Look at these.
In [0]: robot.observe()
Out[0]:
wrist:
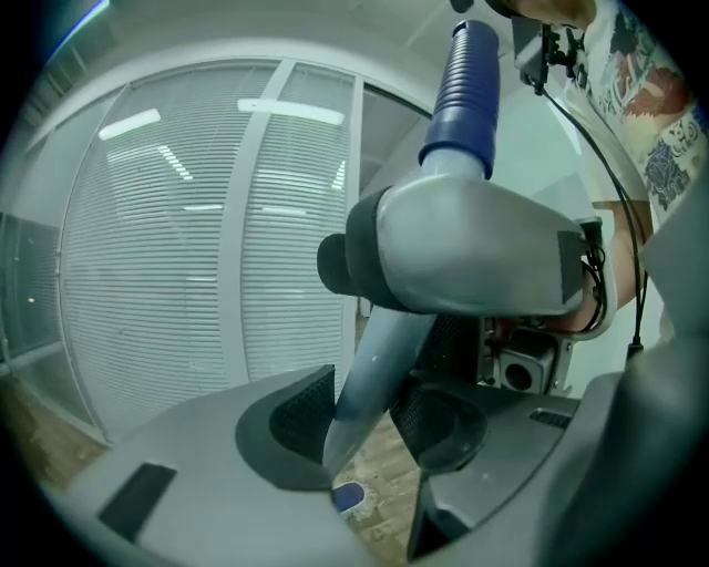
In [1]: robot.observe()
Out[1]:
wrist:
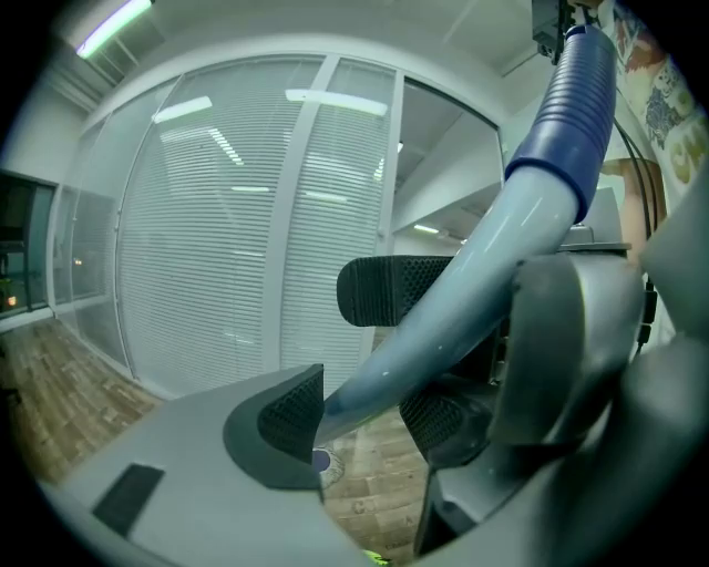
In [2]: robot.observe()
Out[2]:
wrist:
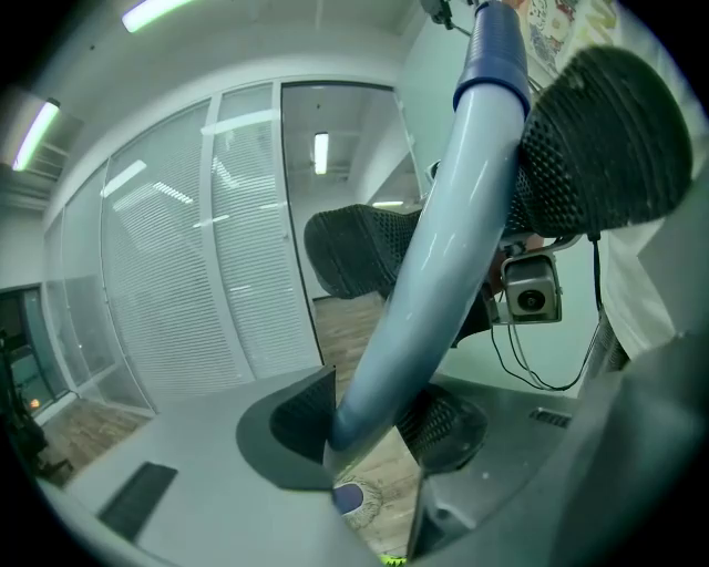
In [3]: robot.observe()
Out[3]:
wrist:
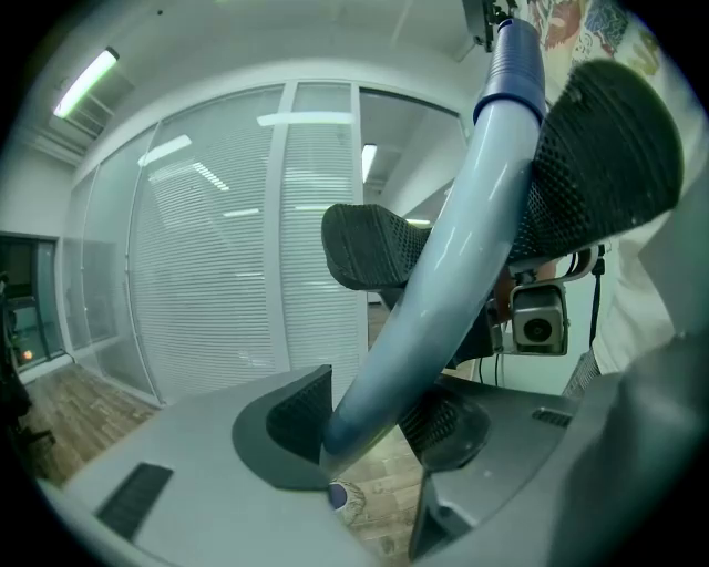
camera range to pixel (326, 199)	846 mm
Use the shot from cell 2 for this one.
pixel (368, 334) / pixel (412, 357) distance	2247 mm
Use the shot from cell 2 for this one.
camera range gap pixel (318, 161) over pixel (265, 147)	1989 mm
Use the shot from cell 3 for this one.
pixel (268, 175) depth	769 mm
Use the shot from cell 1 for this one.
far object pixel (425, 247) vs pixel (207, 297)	pixel (425, 247)
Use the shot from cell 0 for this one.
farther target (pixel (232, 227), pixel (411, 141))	pixel (411, 141)
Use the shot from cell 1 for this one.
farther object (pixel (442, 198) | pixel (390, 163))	pixel (442, 198)
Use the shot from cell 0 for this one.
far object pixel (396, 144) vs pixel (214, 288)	pixel (396, 144)
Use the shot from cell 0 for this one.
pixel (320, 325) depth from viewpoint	669 mm
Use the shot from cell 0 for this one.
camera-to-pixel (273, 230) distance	587 mm
